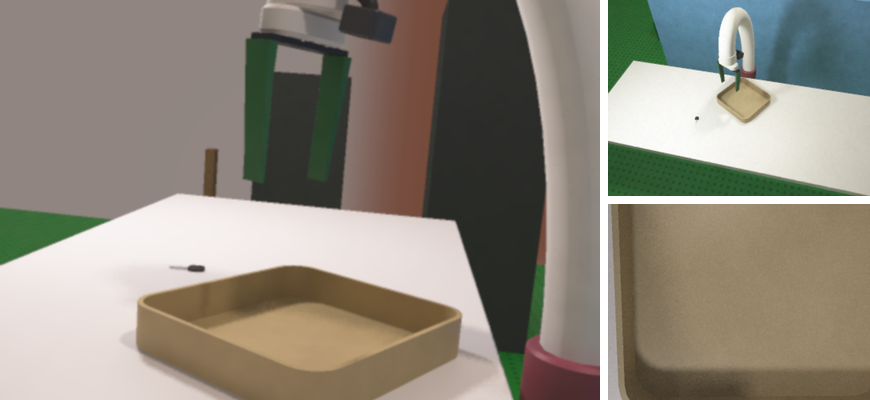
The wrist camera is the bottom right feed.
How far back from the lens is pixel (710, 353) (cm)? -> 26.1 cm.
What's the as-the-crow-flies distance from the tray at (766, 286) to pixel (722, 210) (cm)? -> 6.8 cm.
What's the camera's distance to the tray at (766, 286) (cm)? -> 25.9 cm.
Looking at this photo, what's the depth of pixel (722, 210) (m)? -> 0.250 m.
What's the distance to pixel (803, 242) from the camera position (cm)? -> 25.8 cm.
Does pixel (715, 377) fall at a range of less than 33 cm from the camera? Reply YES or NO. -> YES.
